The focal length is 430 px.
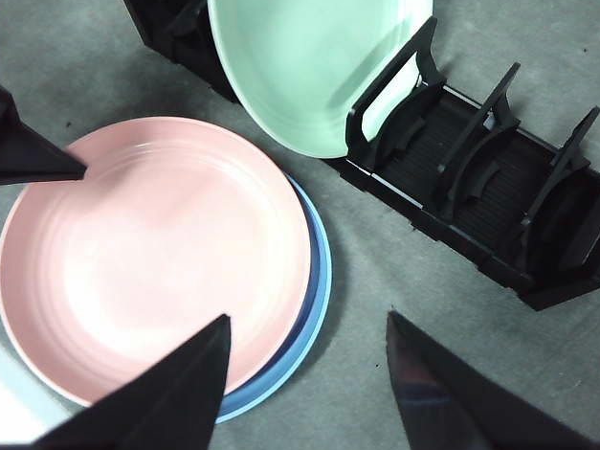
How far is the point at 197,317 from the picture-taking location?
0.303m

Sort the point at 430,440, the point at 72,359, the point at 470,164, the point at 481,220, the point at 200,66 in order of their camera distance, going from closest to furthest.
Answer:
the point at 430,440, the point at 72,359, the point at 470,164, the point at 481,220, the point at 200,66

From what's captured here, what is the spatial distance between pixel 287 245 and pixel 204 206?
75 millimetres

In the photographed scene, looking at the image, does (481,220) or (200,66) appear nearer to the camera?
(481,220)

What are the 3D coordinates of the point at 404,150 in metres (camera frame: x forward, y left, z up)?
(0.343, -0.083, 0.059)

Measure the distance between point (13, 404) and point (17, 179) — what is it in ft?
0.509

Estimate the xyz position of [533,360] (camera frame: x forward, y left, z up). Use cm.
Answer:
(29.6, -16.0, -9.3)

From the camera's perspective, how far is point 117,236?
322mm

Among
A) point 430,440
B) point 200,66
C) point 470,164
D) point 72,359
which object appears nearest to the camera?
point 430,440

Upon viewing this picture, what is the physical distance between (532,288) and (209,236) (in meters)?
0.232

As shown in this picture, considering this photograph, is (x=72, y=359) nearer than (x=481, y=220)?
Yes

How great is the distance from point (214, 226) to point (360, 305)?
123 mm

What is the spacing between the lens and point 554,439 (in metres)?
0.065

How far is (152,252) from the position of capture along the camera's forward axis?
319 mm

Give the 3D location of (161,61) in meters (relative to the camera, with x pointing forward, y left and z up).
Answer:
(0.390, 0.124, 0.147)

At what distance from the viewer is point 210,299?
1.008 ft

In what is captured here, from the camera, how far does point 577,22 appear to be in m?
0.395

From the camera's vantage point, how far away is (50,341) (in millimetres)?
283

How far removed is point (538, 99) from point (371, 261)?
207mm

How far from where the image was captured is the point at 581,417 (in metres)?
0.282

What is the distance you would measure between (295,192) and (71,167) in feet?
0.487

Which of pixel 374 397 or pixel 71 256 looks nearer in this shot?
pixel 374 397

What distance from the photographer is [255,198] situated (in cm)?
32.3
